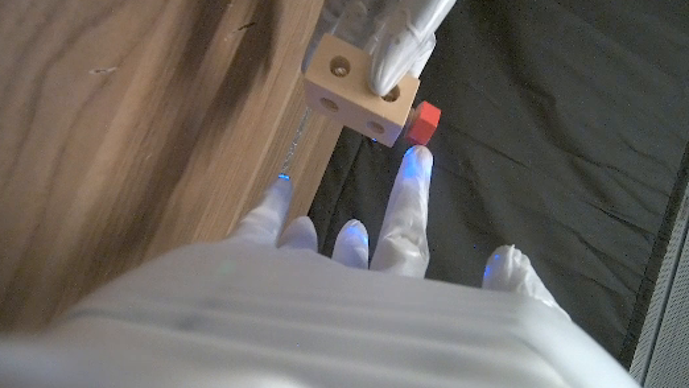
Question: Work out whether the surface at x=104, y=202 or the surface at x=477, y=82 is the more distant one.
Answer: surface at x=477, y=82

Question: What depth would a depth sensor at the camera report for the block seen at x=360, y=91, in cm? Just the number.
Answer: 16.8

Question: Checking: how far is the surface at x=494, y=40 from my camera right now, in cm? Just the number.
Answer: 71.5

Question: So how far away from us is the surface at x=528, y=178 in this picture, in cm? Just the number.
Answer: 66.3

Question: Is the surface at x=585, y=50 nearer the camera than the surface at x=383, y=124 is? Yes or no?
Answer: No.

Question: What distance separates the surface at x=599, y=240 from the camera, in cm? Just the number.
Answer: 63.9

